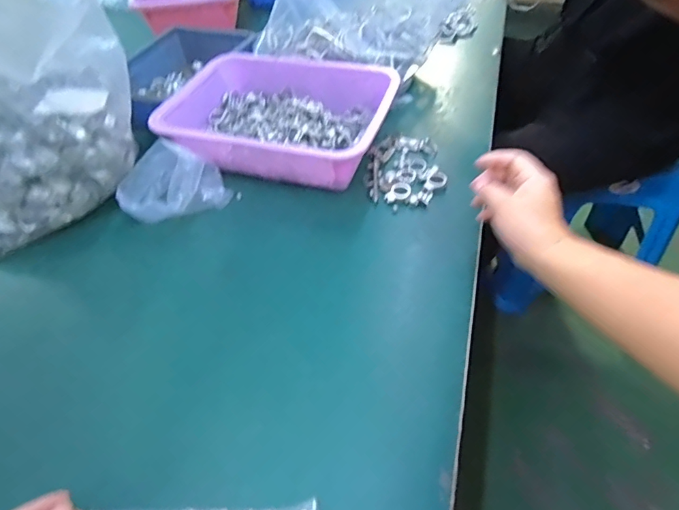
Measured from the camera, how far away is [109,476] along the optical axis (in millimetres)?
402

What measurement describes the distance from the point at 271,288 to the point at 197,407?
17.3cm

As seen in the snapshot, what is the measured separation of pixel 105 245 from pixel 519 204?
0.475 metres

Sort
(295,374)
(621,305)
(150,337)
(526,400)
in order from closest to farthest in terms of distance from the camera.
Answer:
(621,305) < (150,337) < (295,374) < (526,400)

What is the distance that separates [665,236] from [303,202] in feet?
2.953

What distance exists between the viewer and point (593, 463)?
3.357 ft

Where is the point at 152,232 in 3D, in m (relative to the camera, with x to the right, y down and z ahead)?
(-0.236, -0.029, 0.559)

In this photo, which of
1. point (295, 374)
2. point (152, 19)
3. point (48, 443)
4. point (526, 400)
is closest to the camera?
point (48, 443)

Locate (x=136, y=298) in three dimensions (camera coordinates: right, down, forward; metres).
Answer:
(-0.239, 0.051, 0.520)

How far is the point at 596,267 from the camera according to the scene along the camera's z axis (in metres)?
0.362

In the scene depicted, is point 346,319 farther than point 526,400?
No

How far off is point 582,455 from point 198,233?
1015 mm

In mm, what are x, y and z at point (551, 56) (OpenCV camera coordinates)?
(413, -386, 859)

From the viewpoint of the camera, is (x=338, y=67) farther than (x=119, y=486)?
Yes

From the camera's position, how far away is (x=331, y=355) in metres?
0.591

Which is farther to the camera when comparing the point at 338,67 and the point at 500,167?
the point at 338,67

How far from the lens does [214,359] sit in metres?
0.537

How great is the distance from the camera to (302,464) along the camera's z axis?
522 mm

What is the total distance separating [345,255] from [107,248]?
0.300 meters

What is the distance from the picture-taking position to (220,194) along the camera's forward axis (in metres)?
0.571

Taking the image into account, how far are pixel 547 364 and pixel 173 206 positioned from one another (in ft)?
3.307

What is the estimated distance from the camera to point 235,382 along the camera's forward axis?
536 millimetres

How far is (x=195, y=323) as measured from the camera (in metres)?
0.541
